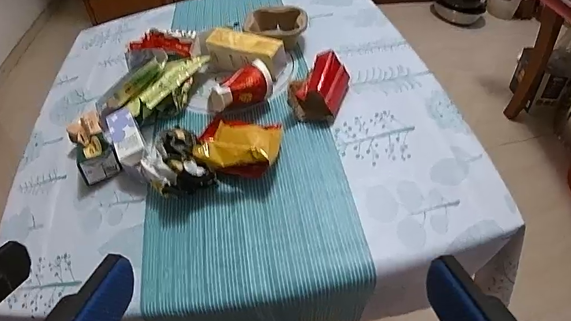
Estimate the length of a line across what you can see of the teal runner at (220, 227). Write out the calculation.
Physical size ≈ 22.6 cm
Opposite edges: (143, 243), (353, 200)
Apparent size = √((353 − 143)² + (243 − 200)²) = 214 px
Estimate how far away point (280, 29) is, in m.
0.579
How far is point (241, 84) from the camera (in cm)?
42.7
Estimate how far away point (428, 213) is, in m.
0.342
